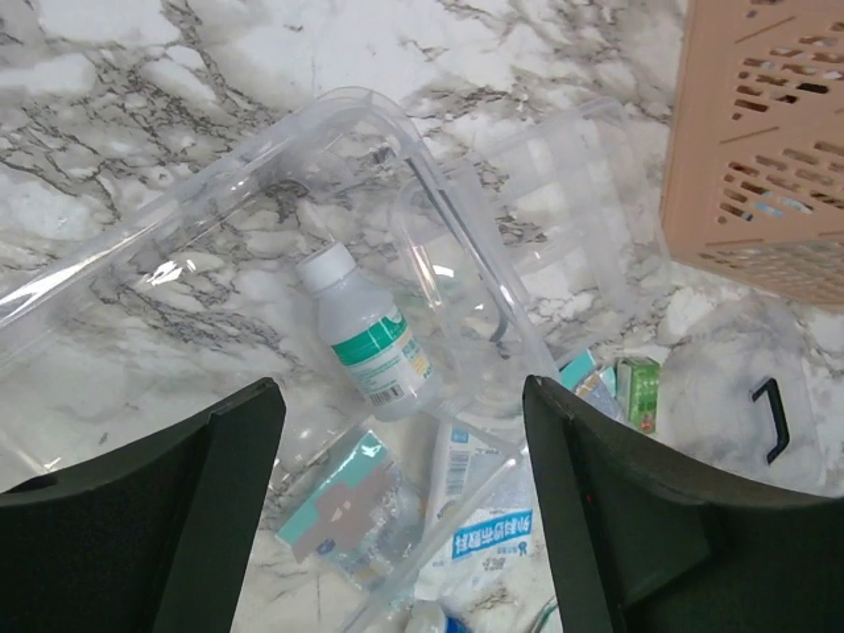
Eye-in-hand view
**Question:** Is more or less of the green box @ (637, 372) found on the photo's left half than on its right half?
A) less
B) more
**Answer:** A

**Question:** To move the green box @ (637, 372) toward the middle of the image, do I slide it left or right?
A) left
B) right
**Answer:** A

